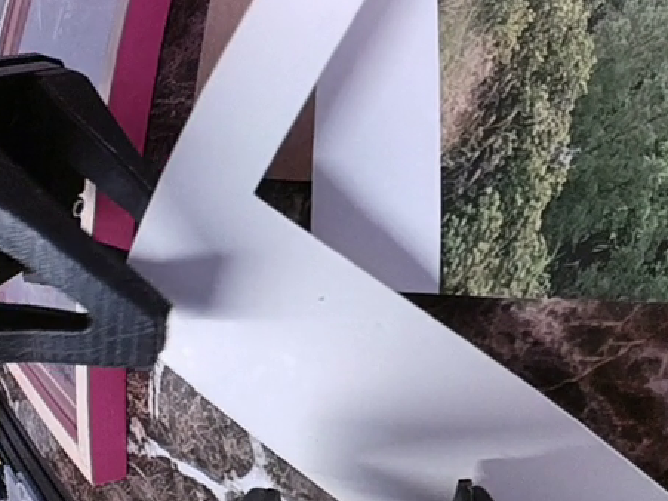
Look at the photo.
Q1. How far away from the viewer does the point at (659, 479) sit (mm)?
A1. 75 mm

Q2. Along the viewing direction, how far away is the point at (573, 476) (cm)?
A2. 8.0 cm

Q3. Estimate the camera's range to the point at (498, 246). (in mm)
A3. 96 mm

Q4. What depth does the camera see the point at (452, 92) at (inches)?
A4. 4.0 in

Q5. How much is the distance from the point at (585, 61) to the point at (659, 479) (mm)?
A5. 81 mm

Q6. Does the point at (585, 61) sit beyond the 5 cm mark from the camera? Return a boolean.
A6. True

